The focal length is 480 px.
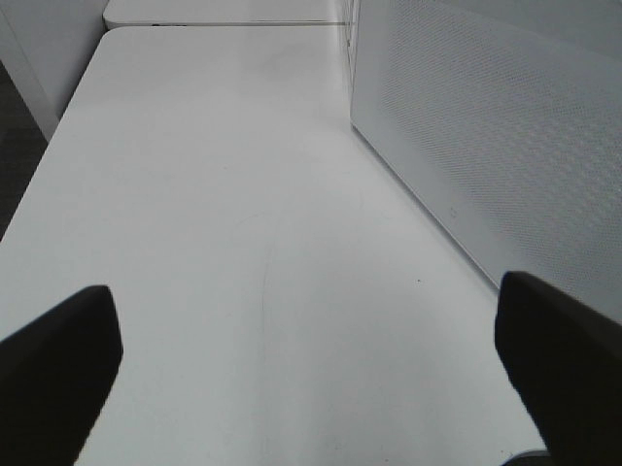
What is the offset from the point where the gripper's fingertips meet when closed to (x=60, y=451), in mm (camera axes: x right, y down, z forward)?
(-48, 15, -26)

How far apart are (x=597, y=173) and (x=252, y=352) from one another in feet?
0.890

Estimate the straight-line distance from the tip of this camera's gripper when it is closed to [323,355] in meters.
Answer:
0.272

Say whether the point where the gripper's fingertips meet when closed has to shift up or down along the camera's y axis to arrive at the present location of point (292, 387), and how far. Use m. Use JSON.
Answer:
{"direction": "down", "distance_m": 0.101}

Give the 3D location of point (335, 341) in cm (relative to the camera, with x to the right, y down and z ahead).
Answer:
(2.1, 10.5, 38.7)

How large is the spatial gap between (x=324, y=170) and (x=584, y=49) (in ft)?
0.960

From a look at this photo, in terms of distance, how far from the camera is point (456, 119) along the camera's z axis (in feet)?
1.261

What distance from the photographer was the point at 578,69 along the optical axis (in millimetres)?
270

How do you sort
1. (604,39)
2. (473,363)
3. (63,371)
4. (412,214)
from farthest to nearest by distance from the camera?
(412,214) → (473,363) → (604,39) → (63,371)

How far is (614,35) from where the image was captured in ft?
0.800

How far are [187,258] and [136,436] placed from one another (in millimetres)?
155

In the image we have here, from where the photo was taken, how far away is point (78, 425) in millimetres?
101

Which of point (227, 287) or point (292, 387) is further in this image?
point (227, 287)

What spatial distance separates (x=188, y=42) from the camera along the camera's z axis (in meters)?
0.703

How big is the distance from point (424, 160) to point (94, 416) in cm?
38.4

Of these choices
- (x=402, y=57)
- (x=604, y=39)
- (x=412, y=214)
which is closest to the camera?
(x=604, y=39)

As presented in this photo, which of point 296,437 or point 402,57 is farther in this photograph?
point 402,57

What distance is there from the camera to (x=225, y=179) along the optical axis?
514mm

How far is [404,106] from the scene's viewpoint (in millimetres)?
446

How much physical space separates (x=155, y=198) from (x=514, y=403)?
0.374m

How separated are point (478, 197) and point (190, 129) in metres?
0.343

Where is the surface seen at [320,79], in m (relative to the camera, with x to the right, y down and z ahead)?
(0.015, -0.176, 0.635)

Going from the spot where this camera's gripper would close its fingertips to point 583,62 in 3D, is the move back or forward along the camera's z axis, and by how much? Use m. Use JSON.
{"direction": "forward", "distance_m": 0.145}

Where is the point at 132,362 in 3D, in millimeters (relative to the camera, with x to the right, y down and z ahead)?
(-138, 118, 379)

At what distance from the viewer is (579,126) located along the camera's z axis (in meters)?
0.282

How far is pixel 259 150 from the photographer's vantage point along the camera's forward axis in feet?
1.782

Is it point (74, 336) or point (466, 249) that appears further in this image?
point (466, 249)
